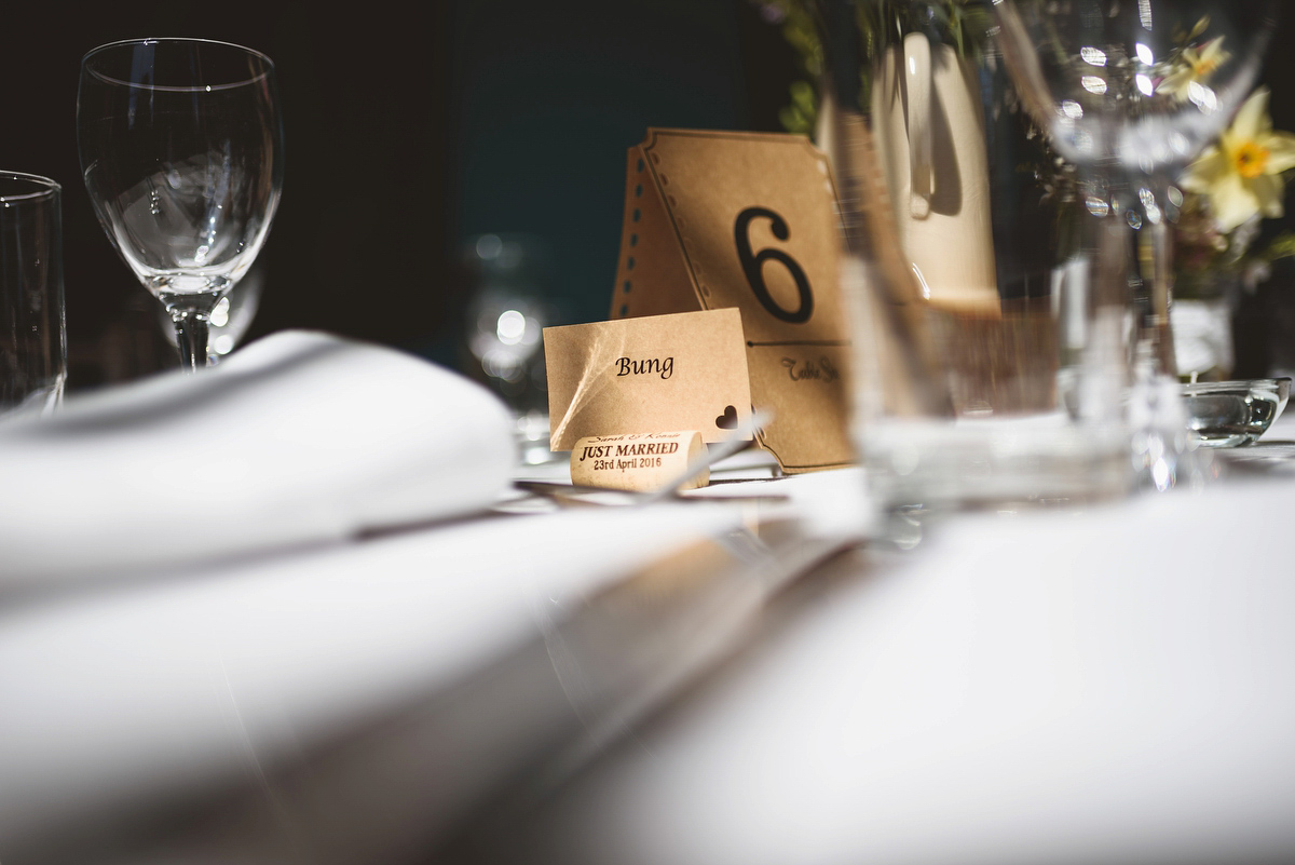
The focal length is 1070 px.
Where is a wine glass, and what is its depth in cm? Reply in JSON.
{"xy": [182, 166], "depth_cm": 38.7}
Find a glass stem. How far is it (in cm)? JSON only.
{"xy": [1159, 293], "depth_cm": 35.3}
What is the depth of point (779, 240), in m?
0.499
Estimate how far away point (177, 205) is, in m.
0.385
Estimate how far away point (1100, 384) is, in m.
0.296
